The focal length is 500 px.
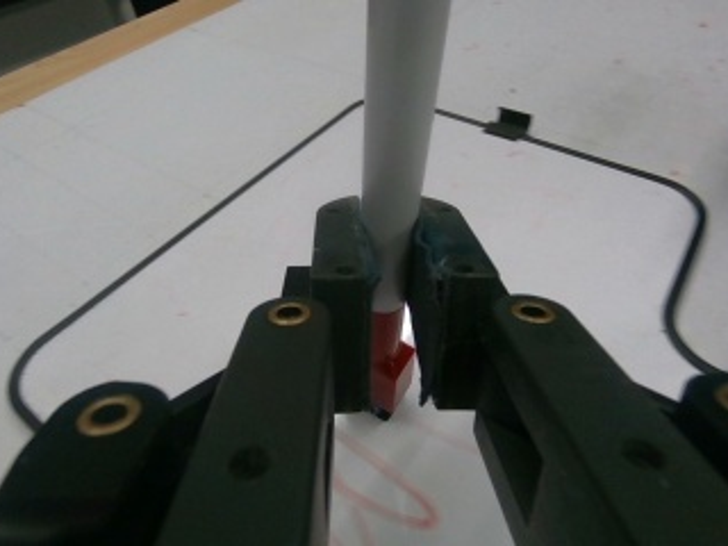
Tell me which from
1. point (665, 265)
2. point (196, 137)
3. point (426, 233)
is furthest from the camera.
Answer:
point (196, 137)

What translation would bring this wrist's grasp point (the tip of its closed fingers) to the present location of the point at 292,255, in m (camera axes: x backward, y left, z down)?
(-0.072, 0.029, -0.002)

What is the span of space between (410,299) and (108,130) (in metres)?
0.22

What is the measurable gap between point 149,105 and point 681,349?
269 millimetres

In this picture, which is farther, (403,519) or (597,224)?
(597,224)

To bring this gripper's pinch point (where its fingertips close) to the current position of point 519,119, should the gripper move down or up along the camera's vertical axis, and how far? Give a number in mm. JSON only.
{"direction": "up", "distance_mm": 67}

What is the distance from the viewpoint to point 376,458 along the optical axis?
0.13 meters

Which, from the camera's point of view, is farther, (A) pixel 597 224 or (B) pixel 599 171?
(B) pixel 599 171

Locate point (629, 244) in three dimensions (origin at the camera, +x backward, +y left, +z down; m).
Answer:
(-0.175, -0.094, -0.010)

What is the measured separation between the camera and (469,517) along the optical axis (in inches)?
4.63

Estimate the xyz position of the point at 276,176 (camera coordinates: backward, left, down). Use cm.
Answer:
(-21.2, 3.8, -4.2)

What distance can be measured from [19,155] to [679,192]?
298mm

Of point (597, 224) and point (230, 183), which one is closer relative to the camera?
point (597, 224)

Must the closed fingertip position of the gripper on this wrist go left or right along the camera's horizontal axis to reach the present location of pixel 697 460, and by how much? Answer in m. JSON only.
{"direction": "right", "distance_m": 0.030}

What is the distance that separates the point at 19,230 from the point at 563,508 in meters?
0.23

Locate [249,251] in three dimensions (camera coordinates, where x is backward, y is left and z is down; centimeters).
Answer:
(-18.2, 4.2, -0.8)

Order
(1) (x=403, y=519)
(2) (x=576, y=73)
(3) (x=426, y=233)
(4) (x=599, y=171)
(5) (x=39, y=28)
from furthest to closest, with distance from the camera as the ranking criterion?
(5) (x=39, y=28)
(2) (x=576, y=73)
(4) (x=599, y=171)
(1) (x=403, y=519)
(3) (x=426, y=233)

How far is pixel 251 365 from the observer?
0.06 meters

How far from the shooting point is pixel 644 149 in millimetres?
220

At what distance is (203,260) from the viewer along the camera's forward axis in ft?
0.59

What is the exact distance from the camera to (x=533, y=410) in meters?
0.06

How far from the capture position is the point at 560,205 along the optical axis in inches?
7.54

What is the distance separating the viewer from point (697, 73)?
0.867 feet

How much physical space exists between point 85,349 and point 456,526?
123 millimetres

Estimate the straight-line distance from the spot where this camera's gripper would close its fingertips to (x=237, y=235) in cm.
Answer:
9.6

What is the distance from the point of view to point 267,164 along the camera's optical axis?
225mm
